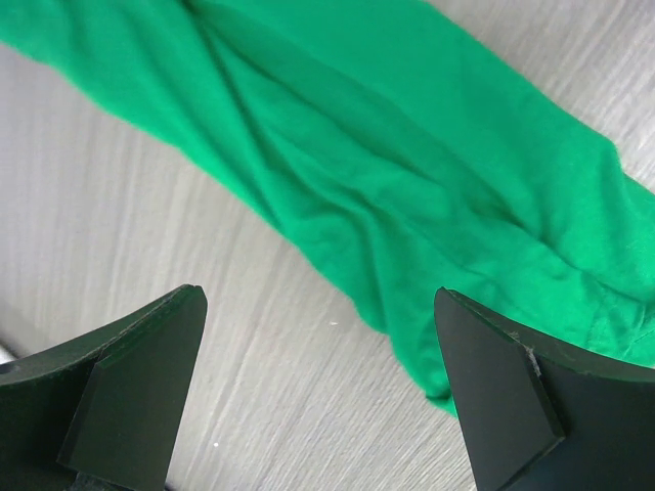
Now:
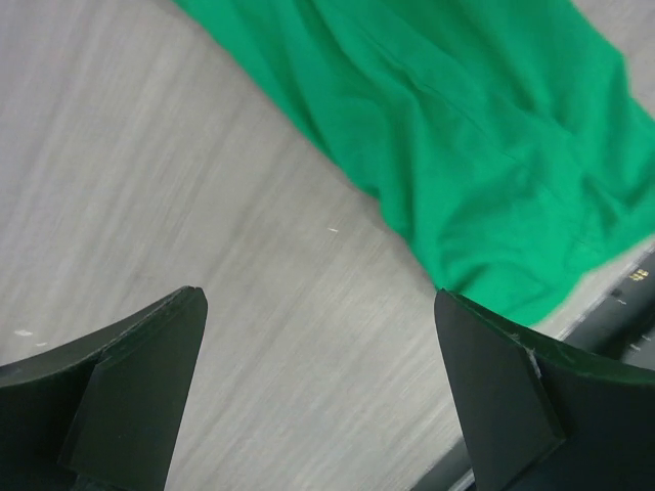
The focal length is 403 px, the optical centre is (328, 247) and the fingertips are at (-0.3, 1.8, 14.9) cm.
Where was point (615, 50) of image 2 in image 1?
[599, 136]
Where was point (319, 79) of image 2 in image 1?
[286, 202]
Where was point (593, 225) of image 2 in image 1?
[604, 332]
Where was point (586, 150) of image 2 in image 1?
[584, 248]
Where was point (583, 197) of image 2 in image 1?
[584, 302]
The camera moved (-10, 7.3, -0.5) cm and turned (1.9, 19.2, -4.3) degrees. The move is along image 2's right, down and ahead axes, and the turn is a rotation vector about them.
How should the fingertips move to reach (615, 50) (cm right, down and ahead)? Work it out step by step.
Match in image 1: (599, 136)
Lens distortion: small
Without the rotation = (599, 136) rotated by (-1.9, -19.2, 4.3) degrees = (438, 178)
Disparity in x = 438 - 615 = -177 px
Pixels from centre = 438 - 328 = 110 px
Depth = (focal length * move right - pixels from centre * move ahead) / disparity = (403 * (-10) - 110 * (-0.5)) / (-177) = (-4030 - (-55)) / (-177) = -3975 / (-177) = 22.5 cm
Right of the camera ~ 16.3 cm
Down from the camera ~ -11.2 cm
Offset = (right, down, depth) - fingertips = (16.3, -11.2, 22.5) - (-0.3, 1.8, 14.9) = (16.6, -13.0, 7.6) cm
Would the fingertips close on that exact spot? no
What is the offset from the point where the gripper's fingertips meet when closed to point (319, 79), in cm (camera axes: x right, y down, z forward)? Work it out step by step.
Match in image 1: (286, 202)
Lens distortion: small
Without the rotation = (286, 202) rotated by (-1.9, -19.2, 4.3) degrees = (143, 203)
Disparity in x = 143 - 319 = -176 px
Pixels from centre = 143 - 328 = -185 px
Depth = (focal length * move right - pixels from centre * move ahead) / disparity = (403 * (-10) - (-185) * (-0.5)) / (-176) = (-4030 - 92.5) / (-176) = -4122.5 / (-176) = 23.4 cm
Right of the camera = (x - centre x) * depth / focal length = (319 - 328) * 23.4 / 403 = -0.5 cm
Down from the camera = (y - centre y) * depth / focal length = (79 - 247) * 23.4 / 403 = -9.8 cm
Offset = (right, down, depth) - fingertips = (-0.5, -9.8, 23.4) - (-0.3, 1.8, 14.9) = (-0.2, -11.6, 8.5) cm
Would the fingertips close on that exact spot? no
